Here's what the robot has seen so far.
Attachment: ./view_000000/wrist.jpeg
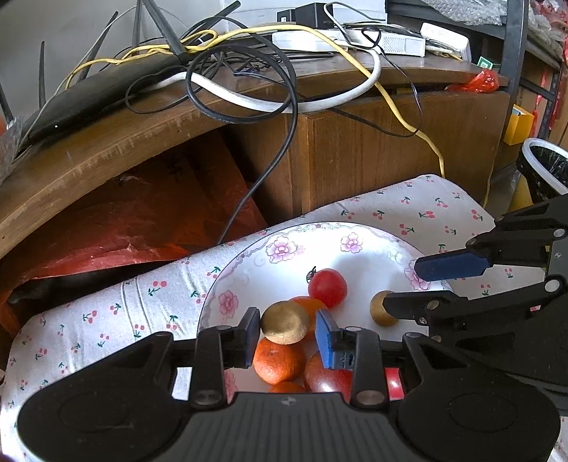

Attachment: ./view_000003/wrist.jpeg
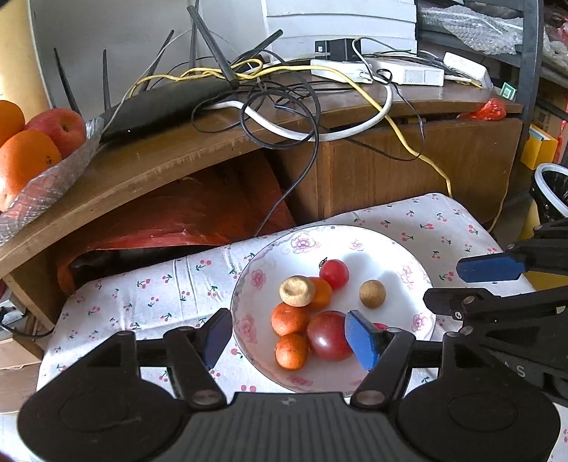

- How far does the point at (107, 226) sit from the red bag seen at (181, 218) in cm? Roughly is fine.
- ~11 cm
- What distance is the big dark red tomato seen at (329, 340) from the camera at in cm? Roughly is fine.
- ~19 cm
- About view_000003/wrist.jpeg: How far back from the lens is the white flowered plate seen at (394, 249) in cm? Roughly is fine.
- ~26 cm
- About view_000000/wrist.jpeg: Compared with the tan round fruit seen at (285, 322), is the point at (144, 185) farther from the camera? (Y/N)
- Y
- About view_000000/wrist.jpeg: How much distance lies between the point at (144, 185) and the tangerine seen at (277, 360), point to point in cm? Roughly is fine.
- ~22 cm
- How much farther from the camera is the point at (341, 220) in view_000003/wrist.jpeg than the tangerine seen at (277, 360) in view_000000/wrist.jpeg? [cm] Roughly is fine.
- 18 cm
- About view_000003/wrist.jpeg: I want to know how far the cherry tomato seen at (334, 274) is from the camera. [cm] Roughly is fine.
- ~26 cm
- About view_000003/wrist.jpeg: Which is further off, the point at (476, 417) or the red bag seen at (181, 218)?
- The red bag seen at (181, 218)
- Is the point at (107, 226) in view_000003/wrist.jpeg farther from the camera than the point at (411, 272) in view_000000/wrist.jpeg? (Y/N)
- Y
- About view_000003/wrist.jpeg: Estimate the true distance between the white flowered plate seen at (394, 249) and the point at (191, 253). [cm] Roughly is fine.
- ~24 cm
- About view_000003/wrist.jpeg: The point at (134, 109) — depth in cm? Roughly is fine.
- ~31 cm
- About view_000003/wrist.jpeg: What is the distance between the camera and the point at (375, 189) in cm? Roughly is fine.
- ~34 cm
